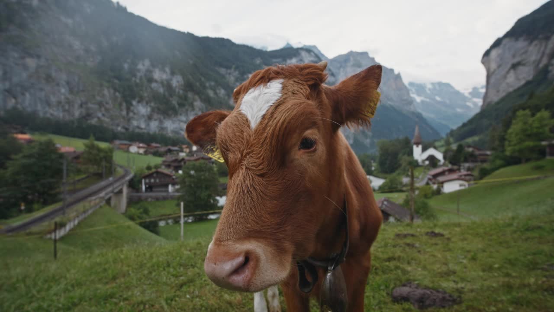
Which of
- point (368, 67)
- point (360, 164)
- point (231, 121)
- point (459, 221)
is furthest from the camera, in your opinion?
point (459, 221)

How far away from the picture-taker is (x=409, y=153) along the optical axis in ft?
163

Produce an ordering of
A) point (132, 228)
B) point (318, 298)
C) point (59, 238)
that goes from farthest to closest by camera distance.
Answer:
1. point (132, 228)
2. point (59, 238)
3. point (318, 298)

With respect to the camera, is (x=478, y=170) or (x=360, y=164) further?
(x=478, y=170)

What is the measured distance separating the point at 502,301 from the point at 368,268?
277 cm

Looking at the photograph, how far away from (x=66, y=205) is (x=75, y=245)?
677 inches

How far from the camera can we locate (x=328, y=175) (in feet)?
5.77

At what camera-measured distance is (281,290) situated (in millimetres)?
4570

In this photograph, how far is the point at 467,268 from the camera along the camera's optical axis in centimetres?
518

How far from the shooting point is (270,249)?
131 cm

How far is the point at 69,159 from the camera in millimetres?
38781

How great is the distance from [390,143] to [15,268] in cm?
5464

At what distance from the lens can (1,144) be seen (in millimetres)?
38250

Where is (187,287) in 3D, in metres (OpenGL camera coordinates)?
(-1.66, -2.45, -4.88)

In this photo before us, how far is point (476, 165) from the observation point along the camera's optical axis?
2242 inches

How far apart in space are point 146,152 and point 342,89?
4381 centimetres

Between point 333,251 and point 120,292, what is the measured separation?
468cm

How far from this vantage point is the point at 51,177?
3112 centimetres

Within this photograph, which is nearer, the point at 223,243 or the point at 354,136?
the point at 223,243

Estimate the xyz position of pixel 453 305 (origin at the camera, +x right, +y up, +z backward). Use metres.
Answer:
(2.62, -2.21, -3.90)

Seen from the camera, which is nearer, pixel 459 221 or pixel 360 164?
pixel 360 164

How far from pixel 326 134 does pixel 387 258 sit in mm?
5324

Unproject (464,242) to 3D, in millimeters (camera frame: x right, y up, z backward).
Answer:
(4952, -2284, -6949)
